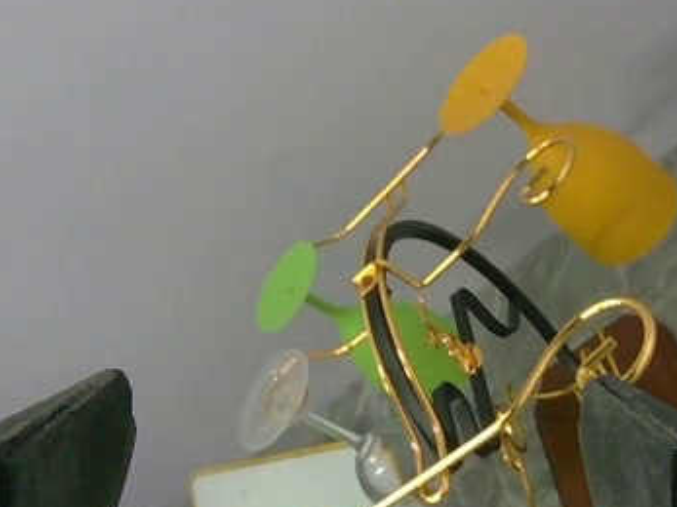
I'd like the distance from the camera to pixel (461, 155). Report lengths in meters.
Estimated at 0.717 m.
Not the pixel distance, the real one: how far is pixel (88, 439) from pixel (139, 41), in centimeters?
Roughly 55.9 cm in a straight line.
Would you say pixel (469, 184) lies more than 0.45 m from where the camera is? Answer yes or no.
yes
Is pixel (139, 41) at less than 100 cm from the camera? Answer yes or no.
yes
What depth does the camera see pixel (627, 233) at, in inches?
Looks like 20.6 in.
